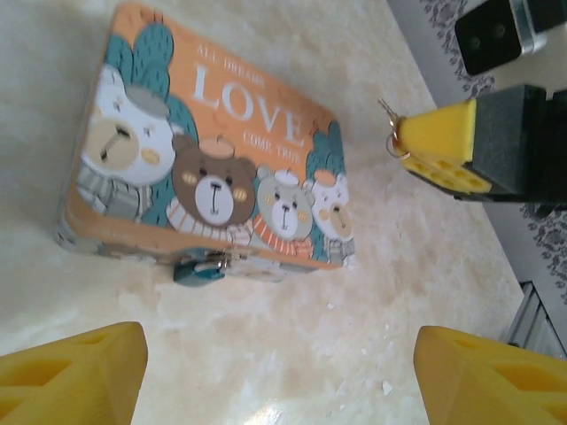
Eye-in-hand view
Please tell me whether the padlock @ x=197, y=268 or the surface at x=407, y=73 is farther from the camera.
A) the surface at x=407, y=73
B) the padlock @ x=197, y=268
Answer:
A) the surface at x=407, y=73
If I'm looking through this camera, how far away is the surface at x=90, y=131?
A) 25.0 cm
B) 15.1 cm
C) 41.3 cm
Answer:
B) 15.1 cm
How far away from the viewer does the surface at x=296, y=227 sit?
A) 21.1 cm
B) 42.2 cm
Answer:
A) 21.1 cm
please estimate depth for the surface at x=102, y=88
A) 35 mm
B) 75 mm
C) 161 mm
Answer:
C) 161 mm
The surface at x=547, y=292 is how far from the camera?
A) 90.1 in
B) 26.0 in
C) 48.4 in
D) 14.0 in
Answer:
B) 26.0 in
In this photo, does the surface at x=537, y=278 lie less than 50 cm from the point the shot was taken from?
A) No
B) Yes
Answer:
A) No
